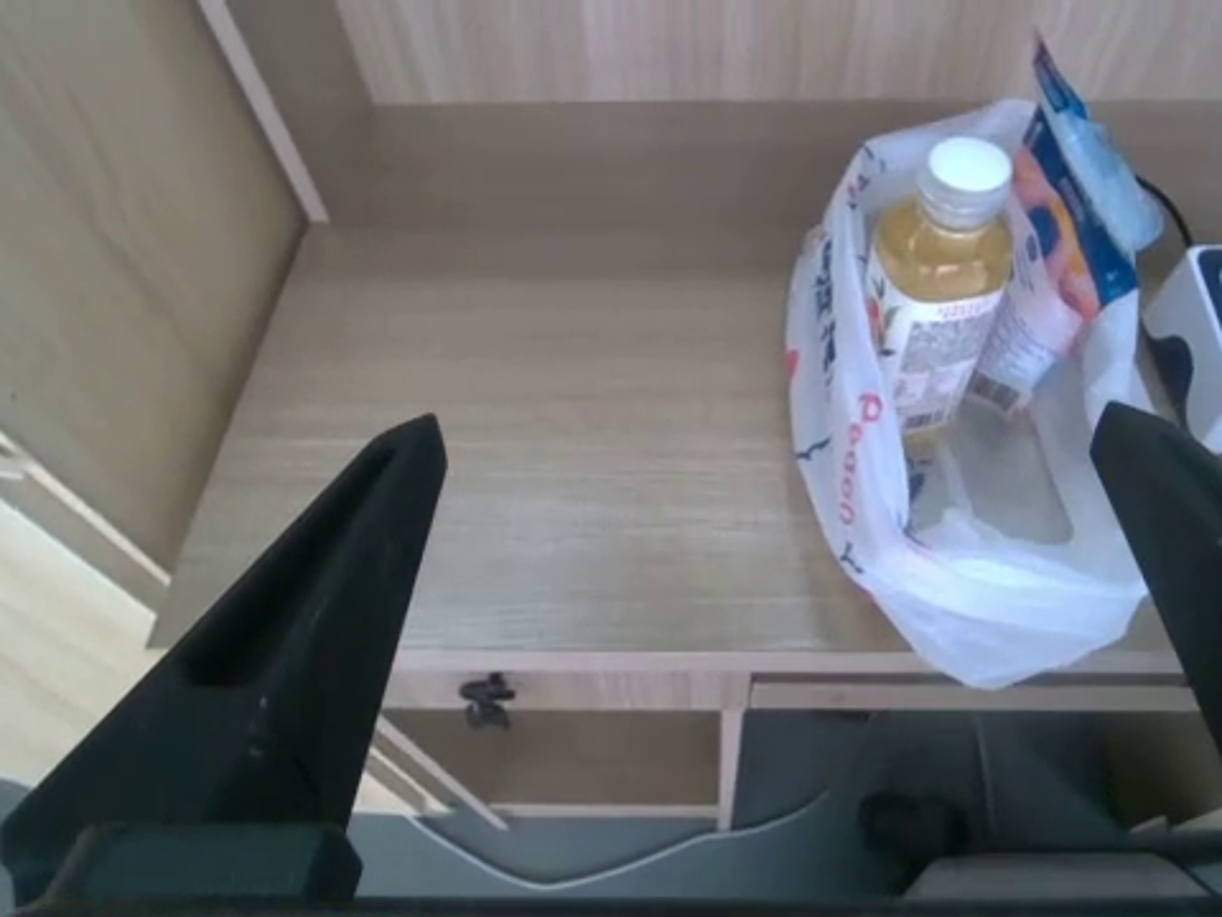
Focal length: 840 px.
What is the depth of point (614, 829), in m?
1.007
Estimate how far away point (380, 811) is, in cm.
102.5
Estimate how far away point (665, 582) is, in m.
0.437
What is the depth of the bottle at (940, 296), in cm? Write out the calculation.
Actual size: about 6.3 cm
Opposite edges: (868, 269), (994, 317)
Apparent size = sqrt((994 - 868)^2 + (317 - 269)^2) = 135 px
Depth = focal length * actual size / apparent size = 840 * 6.3 / 135 = 39.2 cm
